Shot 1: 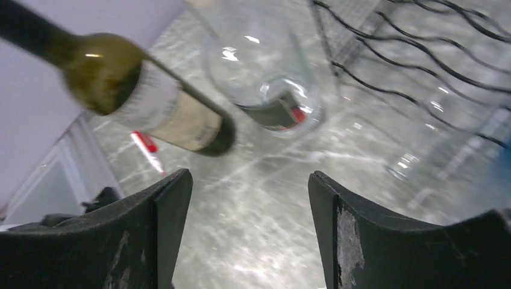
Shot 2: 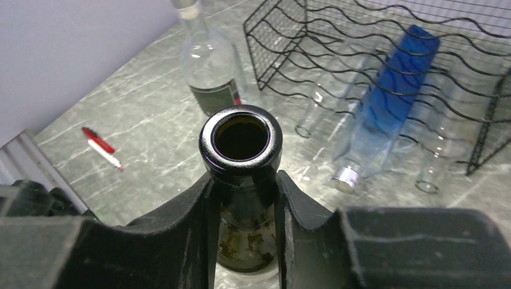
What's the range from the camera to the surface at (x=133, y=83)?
It's 58.3 cm away.
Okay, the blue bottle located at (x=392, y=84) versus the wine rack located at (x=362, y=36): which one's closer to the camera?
The nearer one is the blue bottle.
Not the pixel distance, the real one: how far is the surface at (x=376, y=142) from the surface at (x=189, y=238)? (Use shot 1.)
Just about 27.7 cm.
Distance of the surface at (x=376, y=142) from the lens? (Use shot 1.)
Its depth is about 30.3 cm.
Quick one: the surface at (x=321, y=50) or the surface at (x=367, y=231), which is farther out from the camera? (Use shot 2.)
Looks like the surface at (x=321, y=50).
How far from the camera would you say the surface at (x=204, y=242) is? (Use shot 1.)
35.6 cm from the camera.
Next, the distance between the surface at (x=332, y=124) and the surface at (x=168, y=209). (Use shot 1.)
Estimated: 26.0 cm.
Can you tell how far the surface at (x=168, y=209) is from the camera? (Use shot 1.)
Somewhere near 11.1 cm.
